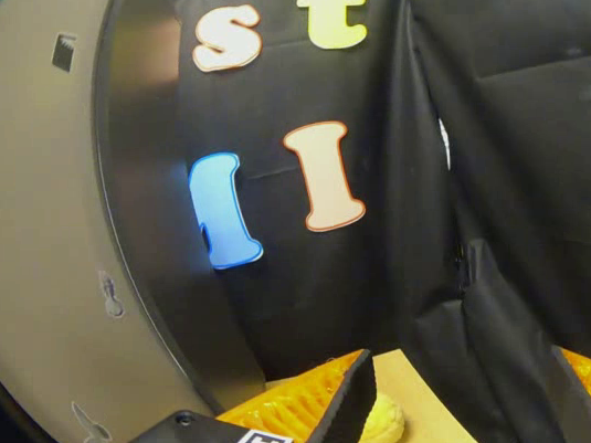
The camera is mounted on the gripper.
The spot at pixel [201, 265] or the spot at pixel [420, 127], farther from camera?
The spot at pixel [420, 127]
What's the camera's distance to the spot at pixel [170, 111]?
52.2 cm
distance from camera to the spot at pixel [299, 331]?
88.6 cm
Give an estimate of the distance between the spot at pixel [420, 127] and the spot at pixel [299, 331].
65.3 cm
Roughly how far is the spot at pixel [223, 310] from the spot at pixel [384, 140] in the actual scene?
58.1 cm
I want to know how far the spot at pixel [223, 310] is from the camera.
58.7 cm
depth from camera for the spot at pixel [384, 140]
83.6 cm
